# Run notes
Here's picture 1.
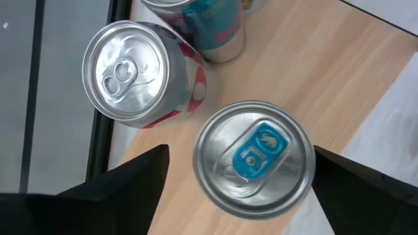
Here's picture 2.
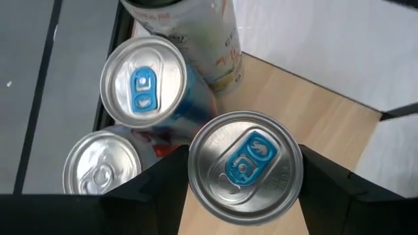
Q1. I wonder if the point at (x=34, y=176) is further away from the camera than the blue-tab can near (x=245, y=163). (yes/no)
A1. Yes

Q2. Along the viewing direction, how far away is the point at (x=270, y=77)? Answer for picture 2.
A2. The range from the camera to the point at (x=270, y=77) is 233mm.

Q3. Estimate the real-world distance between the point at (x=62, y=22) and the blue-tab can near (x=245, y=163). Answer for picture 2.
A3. distance from the point at (x=62, y=22) to the blue-tab can near (x=245, y=163) is roughly 1826mm

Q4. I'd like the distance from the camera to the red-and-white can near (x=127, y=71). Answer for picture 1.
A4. The depth of the red-and-white can near (x=127, y=71) is 112mm.

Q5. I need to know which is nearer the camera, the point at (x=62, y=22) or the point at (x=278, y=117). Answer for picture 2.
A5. Between the point at (x=62, y=22) and the point at (x=278, y=117), the one more in the foreground is the point at (x=278, y=117).

